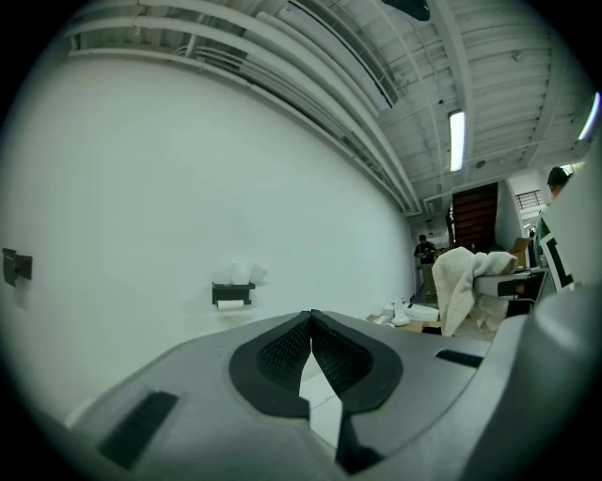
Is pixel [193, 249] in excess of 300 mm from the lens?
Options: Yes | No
Yes
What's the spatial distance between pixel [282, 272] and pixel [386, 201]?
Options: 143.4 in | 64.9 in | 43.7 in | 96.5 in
96.5 in
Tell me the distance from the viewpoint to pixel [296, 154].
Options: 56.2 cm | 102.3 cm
102.3 cm
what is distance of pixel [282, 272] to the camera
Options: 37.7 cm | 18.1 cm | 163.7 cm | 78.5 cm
78.5 cm
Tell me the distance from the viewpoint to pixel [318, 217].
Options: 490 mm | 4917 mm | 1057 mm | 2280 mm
1057 mm
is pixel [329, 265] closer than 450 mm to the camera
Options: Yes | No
No
